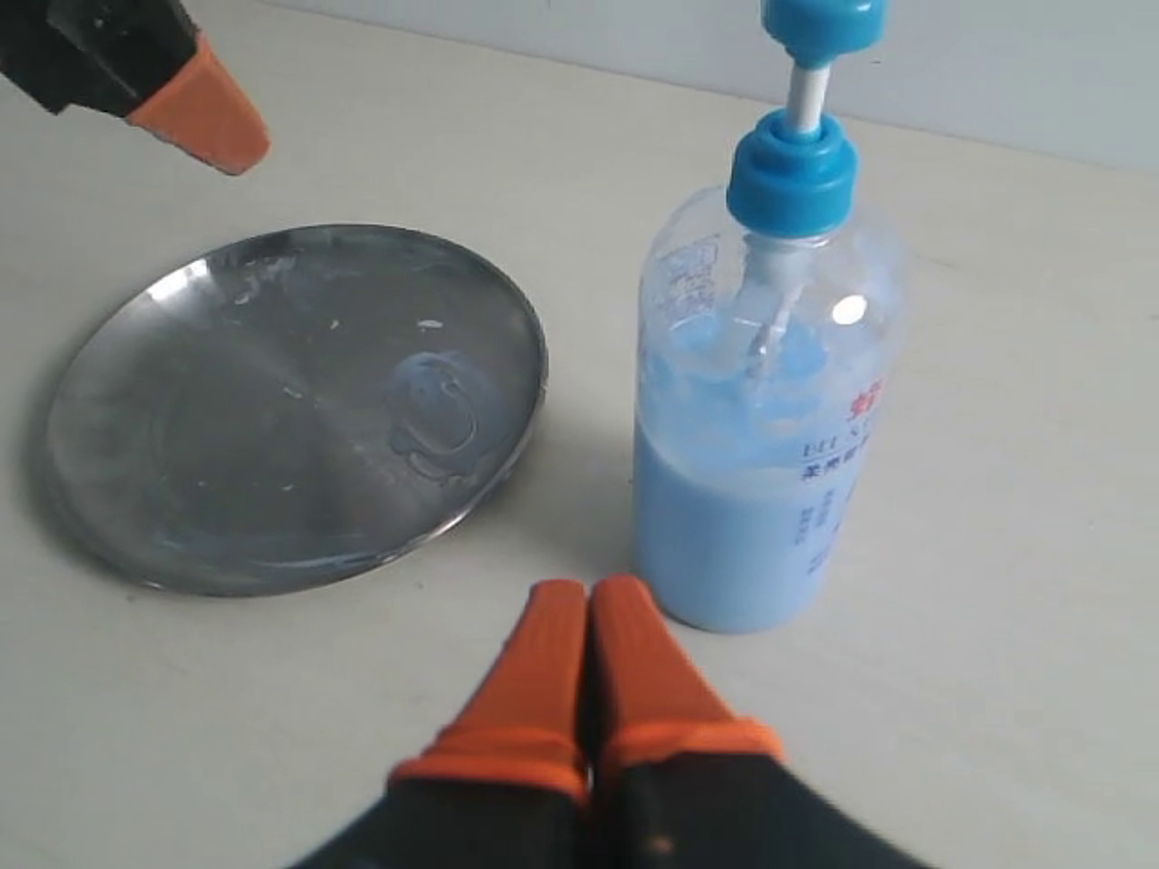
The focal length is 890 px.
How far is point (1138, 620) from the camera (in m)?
0.387
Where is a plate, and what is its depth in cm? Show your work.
Pixel: (272, 408)
Opposite edges: (43, 492), (541, 326)
Size in the image = sqrt((541 - 43)^2 + (492 - 326)^2) = 525 px
Physical size: about 25.9 cm
Distance from the camera = focal length * physical size / size in the image = 890 * 25.9 / 525 = 43.9 cm
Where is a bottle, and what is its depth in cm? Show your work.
Pixel: (761, 435)
Opposite edges: (638, 312), (895, 318)
Size in the image = sqrt((895 - 638)^2 + (318 - 312)^2) = 257 px
Physical size: about 8.1 cm
Distance from the camera = focal length * physical size / size in the image = 890 * 8.1 / 257 = 28.1 cm
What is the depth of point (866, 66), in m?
0.619
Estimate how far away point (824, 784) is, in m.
0.346
